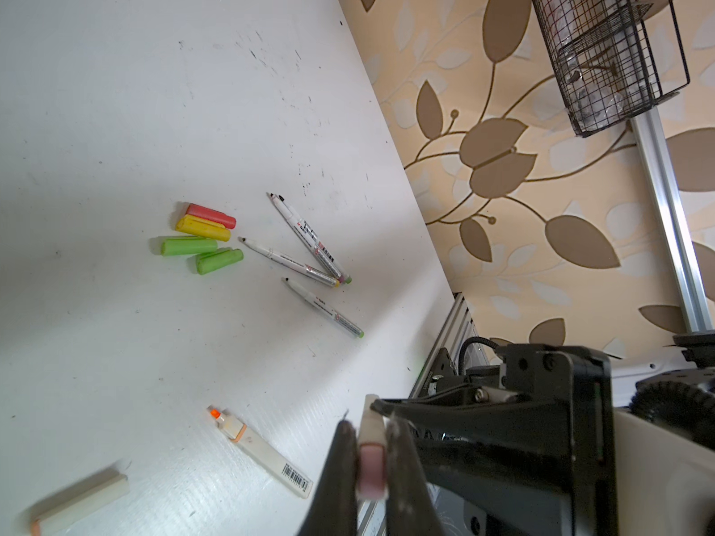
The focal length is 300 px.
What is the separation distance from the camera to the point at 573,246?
1.957 ft

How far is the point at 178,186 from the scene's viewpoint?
10.49 inches

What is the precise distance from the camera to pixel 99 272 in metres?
0.211

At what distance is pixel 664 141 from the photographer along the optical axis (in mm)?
463

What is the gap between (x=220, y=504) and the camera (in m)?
0.230

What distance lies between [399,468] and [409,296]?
1.523ft

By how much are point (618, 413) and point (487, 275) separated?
61.5cm

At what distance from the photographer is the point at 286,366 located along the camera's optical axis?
303mm

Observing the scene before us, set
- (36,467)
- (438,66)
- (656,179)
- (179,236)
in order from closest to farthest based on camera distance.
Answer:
1. (36,467)
2. (179,236)
3. (656,179)
4. (438,66)

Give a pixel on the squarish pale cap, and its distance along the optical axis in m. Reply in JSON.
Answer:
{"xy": [370, 468], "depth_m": 0.079}

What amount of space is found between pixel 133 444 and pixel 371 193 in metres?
0.426

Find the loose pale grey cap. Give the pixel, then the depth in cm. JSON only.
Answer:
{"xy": [87, 503], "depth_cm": 17.7}

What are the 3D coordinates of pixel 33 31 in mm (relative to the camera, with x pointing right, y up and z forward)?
(-222, 152, 217)

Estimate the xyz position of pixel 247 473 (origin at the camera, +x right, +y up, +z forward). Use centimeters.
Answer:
(-8.9, -15.7, 24.9)

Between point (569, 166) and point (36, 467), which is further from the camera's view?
point (569, 166)

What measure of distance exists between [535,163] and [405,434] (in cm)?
65.6

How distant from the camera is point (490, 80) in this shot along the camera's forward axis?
58.1cm

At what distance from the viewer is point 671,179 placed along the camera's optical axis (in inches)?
18.51

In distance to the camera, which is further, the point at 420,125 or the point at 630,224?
the point at 420,125
